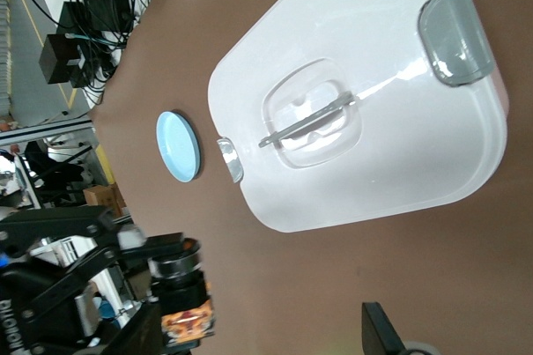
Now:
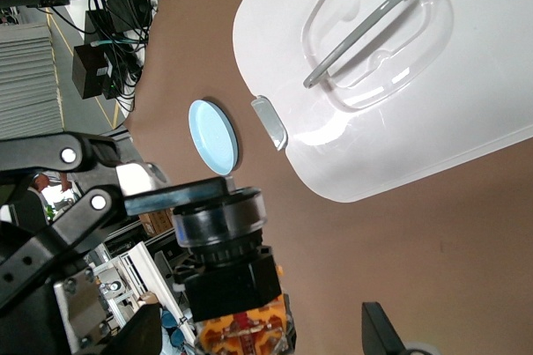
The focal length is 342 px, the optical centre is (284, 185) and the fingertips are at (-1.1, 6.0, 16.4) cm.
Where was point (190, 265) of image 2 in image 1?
[160, 286]
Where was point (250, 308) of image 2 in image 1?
[191, 308]
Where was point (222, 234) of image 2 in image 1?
[178, 273]
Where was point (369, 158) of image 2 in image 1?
[303, 203]
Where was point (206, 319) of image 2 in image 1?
[168, 314]
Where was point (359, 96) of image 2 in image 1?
[299, 158]
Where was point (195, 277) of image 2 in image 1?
[163, 292]
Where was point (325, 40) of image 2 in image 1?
[279, 112]
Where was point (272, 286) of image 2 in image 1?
[203, 296]
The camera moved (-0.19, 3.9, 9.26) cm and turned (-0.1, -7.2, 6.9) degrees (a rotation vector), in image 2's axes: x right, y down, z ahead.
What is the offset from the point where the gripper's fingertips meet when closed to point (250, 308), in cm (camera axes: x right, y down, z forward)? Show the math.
In image 1: (191, 308)
Lens distortion: small
Without the rotation = (191, 308) rotated by (0.1, 7.2, -6.9) degrees = (251, 312)
Disparity in y = 312 - 308 = 4 px, too small to triangulate
Depth ≈ 15.5 cm
Right of the camera = (x - centre x) * depth / focal length = (250 - 284) * 15.5 / 342 = -1.5 cm
Down from the camera = (y - centre y) * depth / focal length = (308 - 185) * 15.5 / 342 = 5.6 cm
Offset = (right, down, depth) - fingertips = (-1.5, 5.6, 15.5) - (-1.1, 6.0, 16.4) = (-0.4, -0.4, -0.9) cm
Would the fingertips close on that exact spot? yes
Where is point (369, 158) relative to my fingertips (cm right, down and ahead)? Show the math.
In image 1: (303, 203)
Lens distortion: small
Without the rotation = (303, 203) rotated by (0.1, 7.2, -6.9) degrees = (349, 198)
Disparity in y = 198 - 158 = 40 px
Pixels from centre = 198 - 185 = 13 px
Depth = (focal length * move down - pixels from centre * move ahead) / disparity = (342 * 3.9 - 13 * 9.26) / 40 = (1333.8 - 120.38) / 40 = 1213.42 / 40 = 30.3 cm
Right of the camera = (x - centre x) * depth / focal length = (369 - 284) * 30.3 / 342 = 7.5 cm
Down from the camera = (y - centre y) * depth / focal length = (158 - 185) * 30.3 / 342 = -2.4 cm
Offset = (right, down, depth) - fingertips = (7.5, -2.4, 30.3) - (-1.1, 6.0, 16.4) = (8.6, -8.4, 13.9) cm
Would the fingertips close on that exact spot? no
